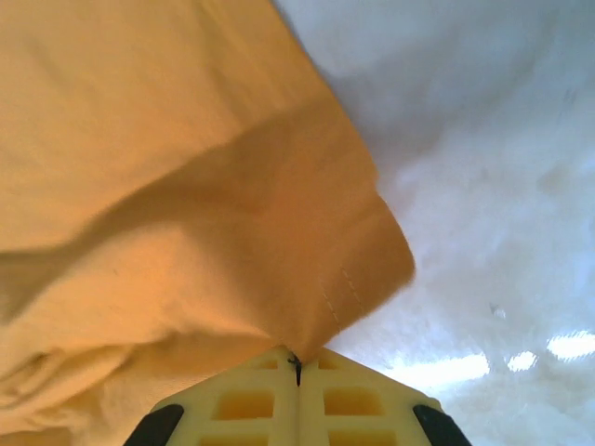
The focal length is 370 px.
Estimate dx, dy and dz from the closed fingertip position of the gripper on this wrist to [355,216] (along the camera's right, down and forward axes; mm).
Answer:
(25, -40, 71)

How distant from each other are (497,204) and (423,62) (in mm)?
66

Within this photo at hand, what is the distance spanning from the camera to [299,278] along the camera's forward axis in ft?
0.559

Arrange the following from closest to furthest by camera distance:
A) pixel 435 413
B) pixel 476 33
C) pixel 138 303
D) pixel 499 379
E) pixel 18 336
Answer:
1. pixel 435 413
2. pixel 476 33
3. pixel 499 379
4. pixel 138 303
5. pixel 18 336

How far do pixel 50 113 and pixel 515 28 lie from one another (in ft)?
0.775

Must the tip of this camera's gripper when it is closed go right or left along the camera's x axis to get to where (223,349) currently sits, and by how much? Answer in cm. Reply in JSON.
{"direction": "left", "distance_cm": 3.9}

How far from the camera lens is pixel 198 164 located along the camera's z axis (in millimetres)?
186

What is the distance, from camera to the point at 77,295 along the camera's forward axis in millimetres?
208

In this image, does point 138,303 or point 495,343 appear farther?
point 138,303

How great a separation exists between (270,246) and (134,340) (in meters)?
0.105

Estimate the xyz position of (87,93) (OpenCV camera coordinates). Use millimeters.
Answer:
(-115, -74, 199)

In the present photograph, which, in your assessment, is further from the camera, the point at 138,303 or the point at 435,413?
the point at 138,303

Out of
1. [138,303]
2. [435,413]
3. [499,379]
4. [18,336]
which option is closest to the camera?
[435,413]

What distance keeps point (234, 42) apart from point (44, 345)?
21.4cm

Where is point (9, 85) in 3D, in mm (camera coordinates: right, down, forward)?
(-170, -83, 213)

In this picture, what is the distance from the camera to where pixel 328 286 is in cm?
16.3

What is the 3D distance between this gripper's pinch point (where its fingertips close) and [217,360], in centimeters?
11.2

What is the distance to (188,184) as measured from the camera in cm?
18.8

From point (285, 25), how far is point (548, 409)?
205mm

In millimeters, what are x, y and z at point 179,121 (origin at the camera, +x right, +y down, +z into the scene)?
(-60, -54, 185)

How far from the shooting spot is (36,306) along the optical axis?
0.709ft

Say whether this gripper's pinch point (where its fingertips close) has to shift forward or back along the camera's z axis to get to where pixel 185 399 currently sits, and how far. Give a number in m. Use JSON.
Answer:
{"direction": "back", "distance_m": 0.027}

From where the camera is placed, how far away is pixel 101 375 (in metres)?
0.222

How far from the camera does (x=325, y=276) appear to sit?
165 millimetres

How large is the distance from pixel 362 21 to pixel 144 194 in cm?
13.7

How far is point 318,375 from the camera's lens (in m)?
0.074

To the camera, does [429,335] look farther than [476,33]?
Yes
